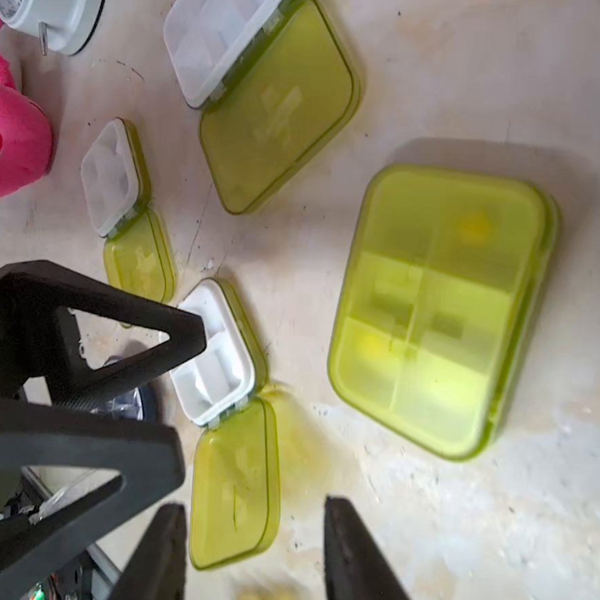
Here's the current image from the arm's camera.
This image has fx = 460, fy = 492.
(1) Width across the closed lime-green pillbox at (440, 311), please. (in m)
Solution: 0.070 meters
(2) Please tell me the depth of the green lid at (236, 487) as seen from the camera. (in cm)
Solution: 23.6 centimeters
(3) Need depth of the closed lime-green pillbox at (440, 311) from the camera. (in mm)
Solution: 168 millimeters
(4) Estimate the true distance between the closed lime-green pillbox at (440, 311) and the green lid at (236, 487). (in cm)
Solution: 13.5 centimeters
